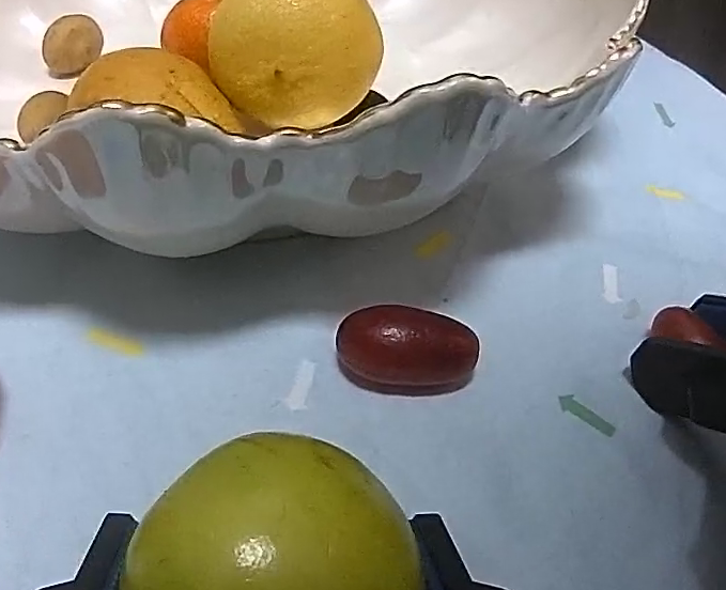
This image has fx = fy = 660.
> Depth difference? the surface at (x=670, y=102) vs. the surface at (x=510, y=248). Use a full sentence.
Compared with the surface at (x=510, y=248), the surface at (x=670, y=102) is farther from the lens by 0.07 meters.
> Depth difference? the surface at (x=620, y=96) vs. the surface at (x=538, y=453). Use a full sentence.
Compared with the surface at (x=538, y=453), the surface at (x=620, y=96) is farther from the lens by 0.12 meters.
> Depth difference? the surface at (x=498, y=242) vs. the surface at (x=611, y=67). Use a full sentence.
Compared with the surface at (x=611, y=67), the surface at (x=498, y=242) is farther from the lens by 0.05 meters.
> Can you tell how far the surface at (x=492, y=48) is from the camera? Use a full sentence.
Measured from the camera, the surface at (x=492, y=48) is 0.26 meters away.
> Tell me how far it is between the surface at (x=510, y=248) and the surface at (x=611, y=67). Use a full sentence.
Measured in 3D, the distance from the surface at (x=510, y=248) to the surface at (x=611, y=67) is 0.07 meters.
